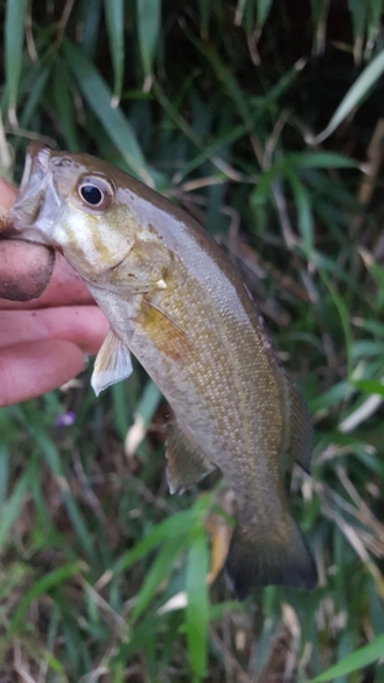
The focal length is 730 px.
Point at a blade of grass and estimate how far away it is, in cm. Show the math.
Pixel: (107, 111)
Edges: (66, 41), (151, 183)
Size in the image = sqrt((151 - 66)^2 + (183 - 41)^2) = 165 px
Actual size ≈ 7.0 cm
Distance from the camera = focal length * actual size / size in the image = 730 * 7.0 / 165 = 31.0 cm
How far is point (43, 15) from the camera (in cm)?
32.0
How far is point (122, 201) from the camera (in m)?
0.232
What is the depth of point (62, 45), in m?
0.310
